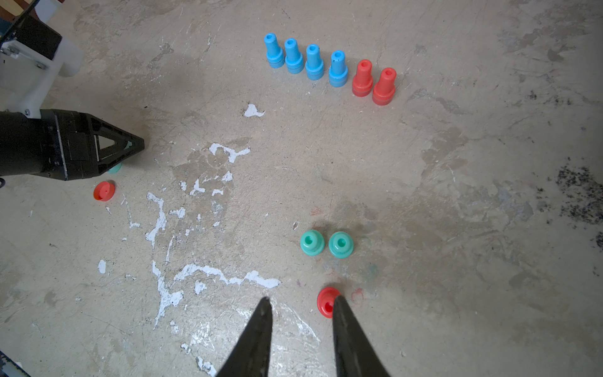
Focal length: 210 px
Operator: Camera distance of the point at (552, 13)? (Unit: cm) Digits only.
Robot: 28.2
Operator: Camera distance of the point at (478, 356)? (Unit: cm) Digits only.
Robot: 19.0
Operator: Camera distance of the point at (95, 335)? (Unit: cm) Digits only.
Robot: 24.8
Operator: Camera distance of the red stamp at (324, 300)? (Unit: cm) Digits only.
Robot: 19.2
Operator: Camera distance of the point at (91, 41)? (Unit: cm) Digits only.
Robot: 42.0
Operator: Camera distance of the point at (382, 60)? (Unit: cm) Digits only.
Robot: 30.1
